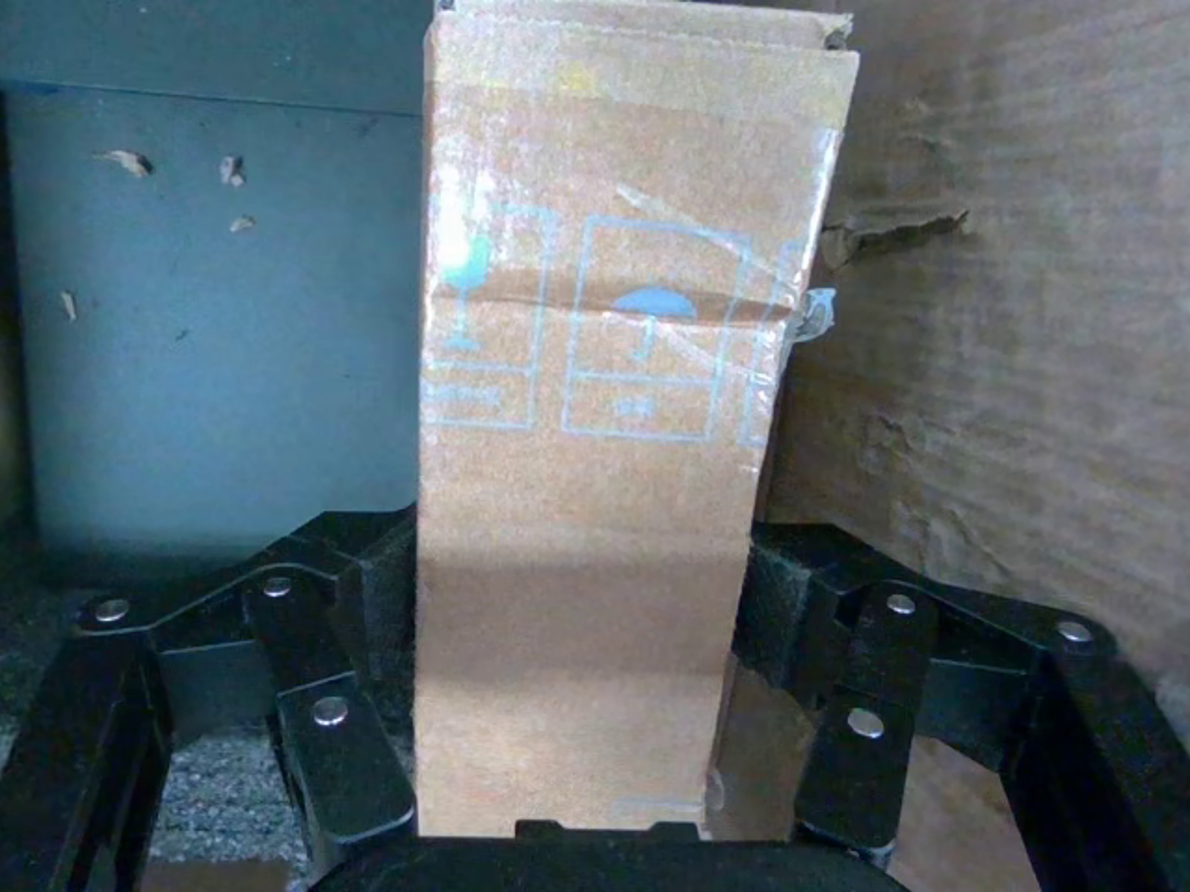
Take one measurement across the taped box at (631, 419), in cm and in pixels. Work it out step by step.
Real size ≈ 5.3 cm
Opposite edges: (419, 415), (772, 422)
Size in the image = √((772 − 419)² + (422 − 415)²) = 353 px
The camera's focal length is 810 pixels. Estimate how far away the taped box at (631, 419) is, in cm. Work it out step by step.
Distance from the camera = focal length × real size ÷ size in the image = 810 × 5.3 ÷ 353 = 12.2 cm
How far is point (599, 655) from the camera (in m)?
0.132
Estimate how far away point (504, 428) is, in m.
0.121
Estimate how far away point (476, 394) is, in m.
0.120
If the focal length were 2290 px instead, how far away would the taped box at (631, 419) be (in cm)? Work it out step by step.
Distance from the camera = focal length × real size ÷ size in the image = 2290 × 5.3 ÷ 353 = 34.4 cm
